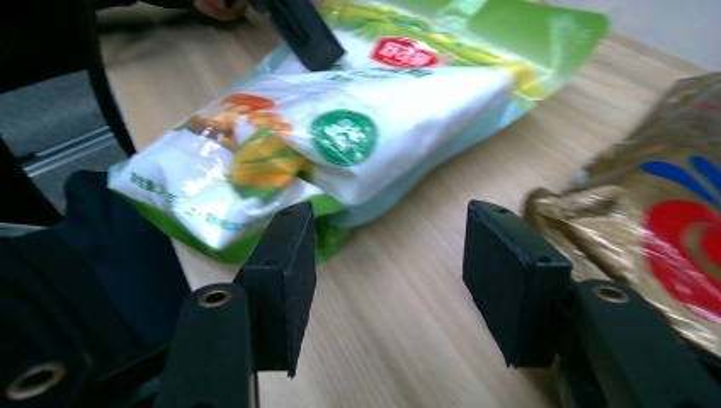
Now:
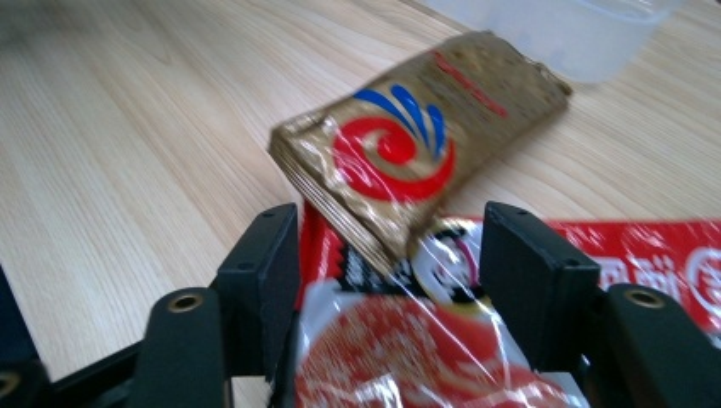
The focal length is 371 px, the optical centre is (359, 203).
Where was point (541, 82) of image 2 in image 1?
out of view
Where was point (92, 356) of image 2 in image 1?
out of view
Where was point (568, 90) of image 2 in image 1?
out of view
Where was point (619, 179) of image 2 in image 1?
out of view
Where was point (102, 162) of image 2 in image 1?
hidden
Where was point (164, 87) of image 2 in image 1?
hidden
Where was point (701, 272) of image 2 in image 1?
out of view
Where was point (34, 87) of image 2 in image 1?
hidden
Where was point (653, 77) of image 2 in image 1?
out of view
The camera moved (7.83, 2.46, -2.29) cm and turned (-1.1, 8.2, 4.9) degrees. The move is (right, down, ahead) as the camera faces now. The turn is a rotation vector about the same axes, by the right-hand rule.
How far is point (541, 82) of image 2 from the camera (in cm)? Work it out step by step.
Same point in image 1: out of view, so can't triangulate
Depth by eye ~ 21.2 cm
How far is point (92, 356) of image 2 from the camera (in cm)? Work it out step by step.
Same point in image 1: out of view, so can't triangulate
Depth by eye ~ 15.0 cm
